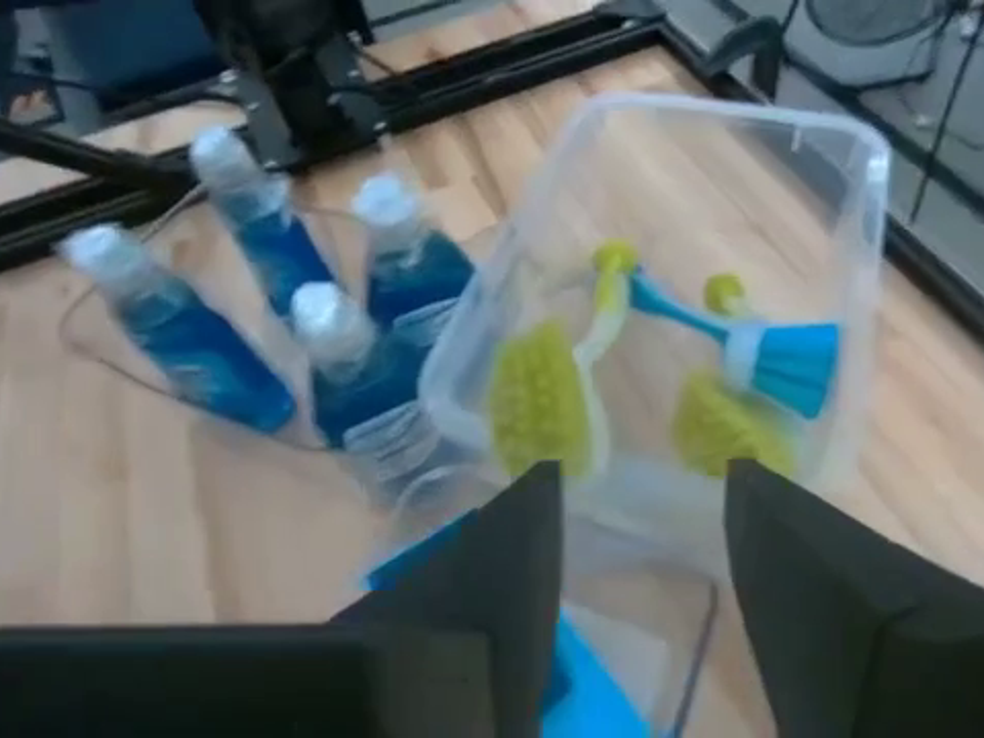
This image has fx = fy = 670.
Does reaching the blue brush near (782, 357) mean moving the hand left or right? Right.
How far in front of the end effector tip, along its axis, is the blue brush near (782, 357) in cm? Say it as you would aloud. Sixteen centimetres.
